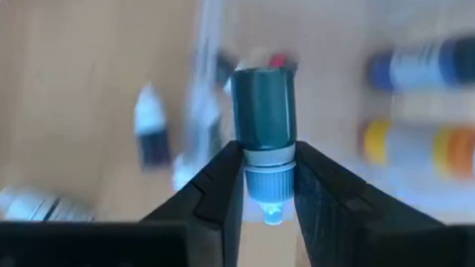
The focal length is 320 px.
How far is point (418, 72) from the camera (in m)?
0.225
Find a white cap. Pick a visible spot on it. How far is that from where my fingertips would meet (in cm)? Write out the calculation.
Where the fingertips would meet: at (261, 160), depth ≈ 10.9 cm
White cap: at (149, 121), depth ≈ 18.4 cm
Ahead = object depth - fingertip depth = 18.4 - 10.9 = 7.5 cm
Right of the fingertips ≈ -5.7 cm
Down from the fingertips ≈ -1.0 cm
Straight-line distance = sqrt(ahead^2 + right^2 + down^2) = sqrt(7.5^2 + (-5.7)^2 + (-1.0)^2) = 9.5 cm
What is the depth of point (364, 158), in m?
0.261
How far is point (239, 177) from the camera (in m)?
0.084
